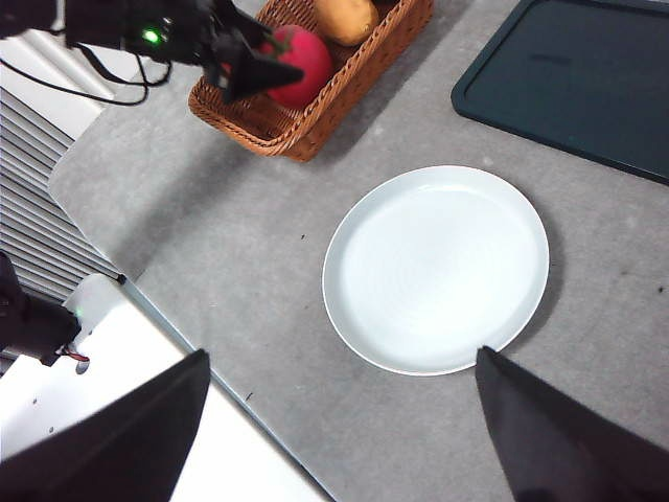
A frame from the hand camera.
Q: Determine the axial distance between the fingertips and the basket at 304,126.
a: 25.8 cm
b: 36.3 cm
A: b: 36.3 cm
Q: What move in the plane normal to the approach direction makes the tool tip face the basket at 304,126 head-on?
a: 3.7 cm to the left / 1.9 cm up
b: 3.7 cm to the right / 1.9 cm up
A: a: 3.7 cm to the left / 1.9 cm up
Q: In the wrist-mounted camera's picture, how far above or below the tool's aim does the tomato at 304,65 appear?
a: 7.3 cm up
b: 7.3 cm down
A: a: 7.3 cm up
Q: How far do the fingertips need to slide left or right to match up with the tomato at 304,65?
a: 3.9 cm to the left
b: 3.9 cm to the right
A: a: 3.9 cm to the left
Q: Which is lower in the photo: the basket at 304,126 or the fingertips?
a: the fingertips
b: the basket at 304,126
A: a: the fingertips
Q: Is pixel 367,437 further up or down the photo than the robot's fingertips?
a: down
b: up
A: a: down
